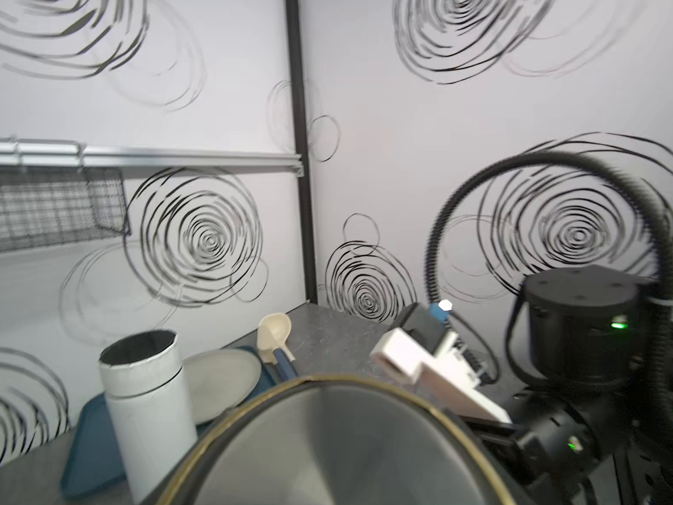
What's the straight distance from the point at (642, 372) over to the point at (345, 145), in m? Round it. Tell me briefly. Between the point at (642, 372) and the point at (345, 145), the distance is 0.72 m.
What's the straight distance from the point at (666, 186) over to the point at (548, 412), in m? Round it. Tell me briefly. Between the point at (666, 186) and the point at (548, 412), the distance is 0.51 m.
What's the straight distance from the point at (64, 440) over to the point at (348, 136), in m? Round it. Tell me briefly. Between the point at (64, 440) and the point at (348, 136), the distance is 0.81 m.
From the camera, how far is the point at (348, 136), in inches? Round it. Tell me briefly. The camera sees the point at (348, 136) at a depth of 31 in.
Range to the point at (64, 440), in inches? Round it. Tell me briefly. From the lens, the point at (64, 440) is about 18 in away.
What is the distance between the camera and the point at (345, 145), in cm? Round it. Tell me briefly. The point at (345, 145) is at a depth of 79 cm.
